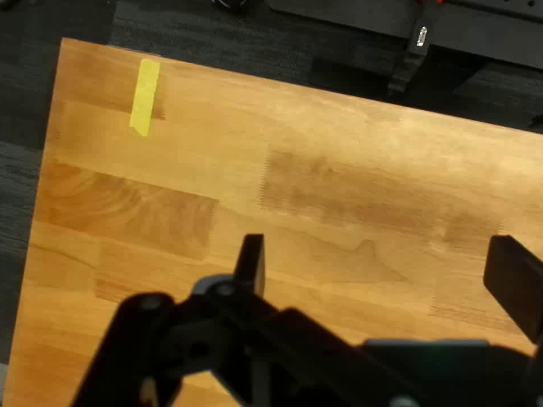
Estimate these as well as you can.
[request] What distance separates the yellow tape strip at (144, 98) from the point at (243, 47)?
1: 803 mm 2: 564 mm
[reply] 1
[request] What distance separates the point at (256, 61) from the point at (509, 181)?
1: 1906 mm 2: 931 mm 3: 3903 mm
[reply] 2
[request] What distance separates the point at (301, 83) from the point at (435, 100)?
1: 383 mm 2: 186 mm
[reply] 1
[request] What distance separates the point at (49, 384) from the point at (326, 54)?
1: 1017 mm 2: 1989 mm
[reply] 1
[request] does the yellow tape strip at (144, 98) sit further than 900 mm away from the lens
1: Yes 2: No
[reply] 2
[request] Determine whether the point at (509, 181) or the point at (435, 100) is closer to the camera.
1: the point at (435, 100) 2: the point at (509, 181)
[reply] 2
